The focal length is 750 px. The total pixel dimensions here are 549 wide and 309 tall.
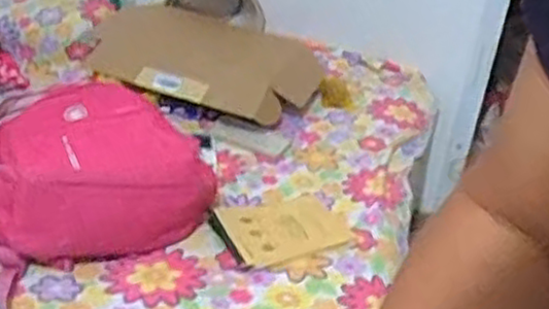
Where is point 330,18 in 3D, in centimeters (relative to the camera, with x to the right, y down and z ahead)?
(13.1, -32.4, 177.6)

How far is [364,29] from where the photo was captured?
1766 millimetres

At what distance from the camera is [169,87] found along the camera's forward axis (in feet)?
4.82

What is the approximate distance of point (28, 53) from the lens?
1651 millimetres

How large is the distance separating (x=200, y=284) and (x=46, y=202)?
0.25m

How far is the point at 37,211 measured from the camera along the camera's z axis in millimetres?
1021

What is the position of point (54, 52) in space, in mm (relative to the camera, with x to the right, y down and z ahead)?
(-506, -235, 1672)

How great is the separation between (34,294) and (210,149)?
0.47 metres

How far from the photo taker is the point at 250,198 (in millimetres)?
1283

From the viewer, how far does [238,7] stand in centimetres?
178.8

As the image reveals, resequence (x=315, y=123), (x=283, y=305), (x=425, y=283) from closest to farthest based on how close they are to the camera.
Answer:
(x=425, y=283) → (x=283, y=305) → (x=315, y=123)

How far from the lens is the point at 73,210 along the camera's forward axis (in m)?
1.04

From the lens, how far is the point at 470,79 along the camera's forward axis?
5.675 ft

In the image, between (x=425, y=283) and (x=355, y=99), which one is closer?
(x=425, y=283)

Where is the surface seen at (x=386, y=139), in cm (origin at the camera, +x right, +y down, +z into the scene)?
(22.7, -3.1, 154.7)

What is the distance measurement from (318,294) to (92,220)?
34.4 cm

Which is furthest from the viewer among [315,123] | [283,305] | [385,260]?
[315,123]

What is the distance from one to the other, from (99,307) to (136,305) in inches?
1.99

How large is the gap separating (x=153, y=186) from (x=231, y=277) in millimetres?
175

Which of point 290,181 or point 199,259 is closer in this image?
point 199,259

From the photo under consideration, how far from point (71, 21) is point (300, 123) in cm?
61.2

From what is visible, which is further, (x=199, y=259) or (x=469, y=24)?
(x=469, y=24)

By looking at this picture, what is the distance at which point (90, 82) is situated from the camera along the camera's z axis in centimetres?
148.6
